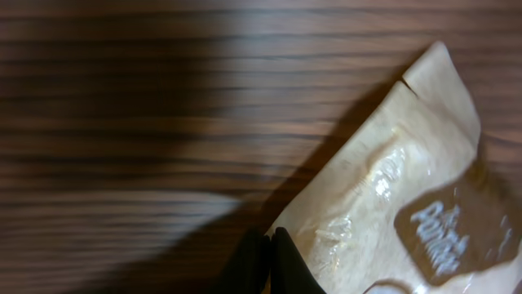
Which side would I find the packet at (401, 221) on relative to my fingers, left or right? right
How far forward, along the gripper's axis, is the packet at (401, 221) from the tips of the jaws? about 25mm
